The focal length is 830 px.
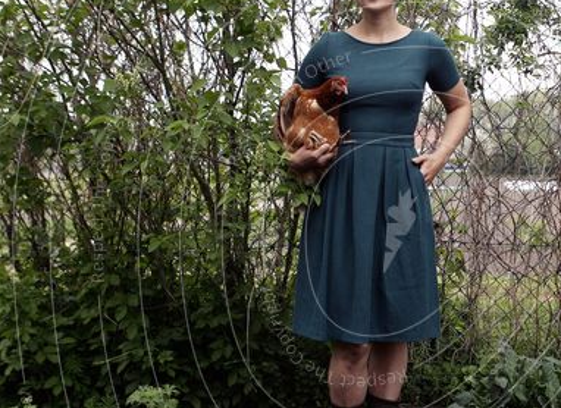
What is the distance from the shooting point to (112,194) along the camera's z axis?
3.68m

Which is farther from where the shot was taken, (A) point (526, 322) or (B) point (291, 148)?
(A) point (526, 322)

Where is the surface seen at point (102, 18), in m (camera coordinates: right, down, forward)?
(-0.67, -0.71, 3.37)

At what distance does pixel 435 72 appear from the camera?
9.55 ft

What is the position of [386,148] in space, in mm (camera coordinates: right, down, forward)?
(369, -190, 2851)

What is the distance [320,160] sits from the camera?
9.24 ft

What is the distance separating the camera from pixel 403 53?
9.28 feet

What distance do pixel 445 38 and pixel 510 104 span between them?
1.71ft

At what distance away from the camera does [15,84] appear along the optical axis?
350cm

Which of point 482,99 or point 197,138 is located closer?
point 197,138

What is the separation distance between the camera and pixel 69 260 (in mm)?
3725

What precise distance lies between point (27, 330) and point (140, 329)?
18.1 inches

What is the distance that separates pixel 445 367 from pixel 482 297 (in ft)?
1.29

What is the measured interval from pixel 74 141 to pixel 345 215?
1260 mm

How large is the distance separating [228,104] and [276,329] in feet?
3.21

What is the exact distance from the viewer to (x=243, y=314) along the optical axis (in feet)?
11.8

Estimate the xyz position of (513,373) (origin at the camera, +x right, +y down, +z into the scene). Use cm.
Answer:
(89, 65, 306)

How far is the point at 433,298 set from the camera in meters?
2.93

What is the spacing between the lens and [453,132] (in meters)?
2.90

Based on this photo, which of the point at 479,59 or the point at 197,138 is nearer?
the point at 197,138

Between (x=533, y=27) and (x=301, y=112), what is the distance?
55.4 inches
